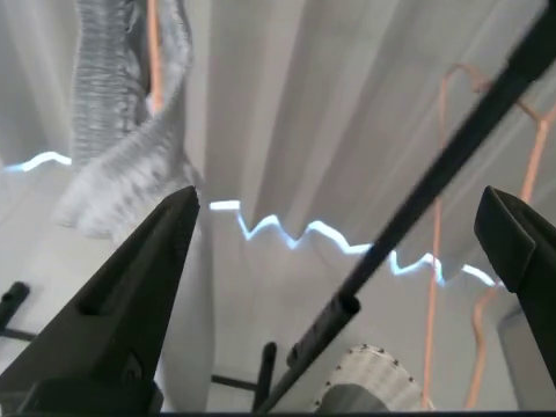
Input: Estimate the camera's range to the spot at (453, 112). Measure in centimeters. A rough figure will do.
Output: The camera is 90cm from the spot at (453, 112).
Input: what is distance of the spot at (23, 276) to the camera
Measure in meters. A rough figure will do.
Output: I'd say 1.13m.
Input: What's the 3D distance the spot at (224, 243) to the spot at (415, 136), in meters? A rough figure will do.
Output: About 0.72m.
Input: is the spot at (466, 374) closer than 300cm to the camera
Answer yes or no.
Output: Yes.
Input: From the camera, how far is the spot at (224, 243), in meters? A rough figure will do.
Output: It's 1.32m away.
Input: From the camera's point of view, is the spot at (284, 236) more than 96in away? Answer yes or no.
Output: No.
